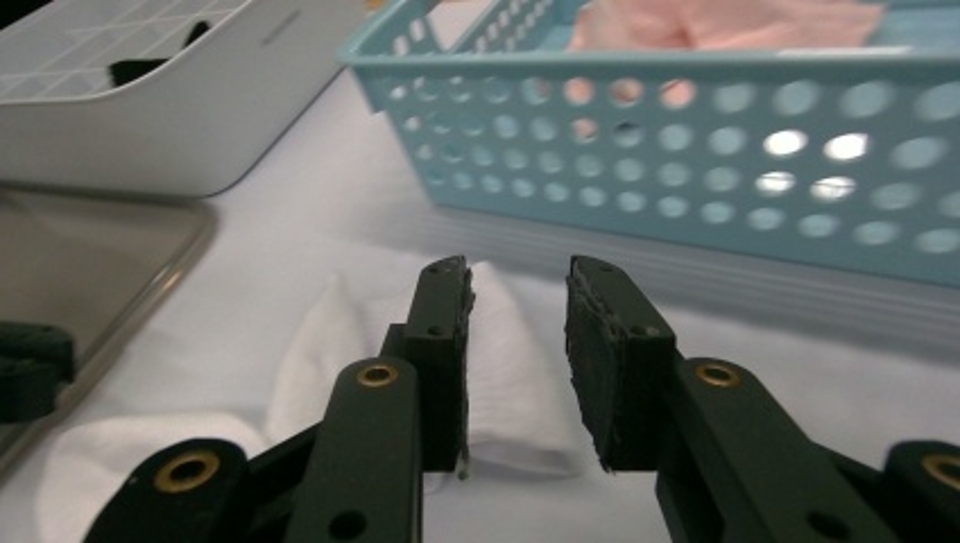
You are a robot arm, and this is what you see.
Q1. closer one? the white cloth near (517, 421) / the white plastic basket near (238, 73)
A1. In the comparison between the white cloth near (517, 421) and the white plastic basket near (238, 73), the closer to the camera is the white cloth.

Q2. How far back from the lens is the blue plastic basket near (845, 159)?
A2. The z-distance from the camera to the blue plastic basket near (845, 159) is 13.5 cm.

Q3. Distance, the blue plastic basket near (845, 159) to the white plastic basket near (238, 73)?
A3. The blue plastic basket near (845, 159) and the white plastic basket near (238, 73) are 30.7 cm apart.

